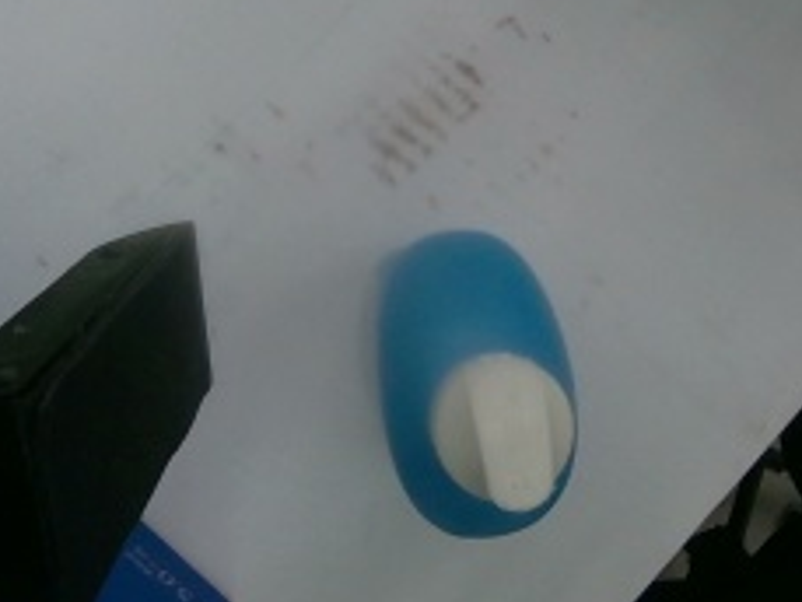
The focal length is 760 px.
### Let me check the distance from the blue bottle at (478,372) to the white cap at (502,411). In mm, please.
about 12 mm

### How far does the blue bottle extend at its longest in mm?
about 82 mm

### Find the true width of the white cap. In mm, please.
about 33 mm

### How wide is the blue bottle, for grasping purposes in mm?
about 50 mm

